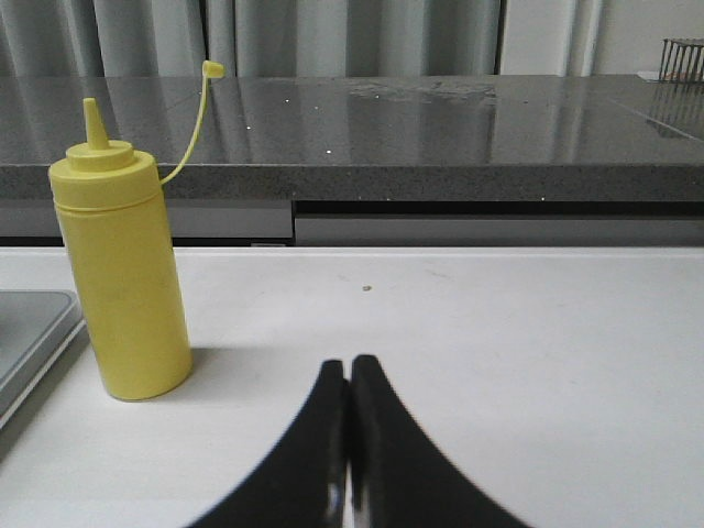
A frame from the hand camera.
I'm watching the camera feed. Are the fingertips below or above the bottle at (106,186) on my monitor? below
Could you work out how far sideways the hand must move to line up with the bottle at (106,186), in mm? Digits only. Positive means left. +143
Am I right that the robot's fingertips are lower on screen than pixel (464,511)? no
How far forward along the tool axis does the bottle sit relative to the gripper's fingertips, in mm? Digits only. 205
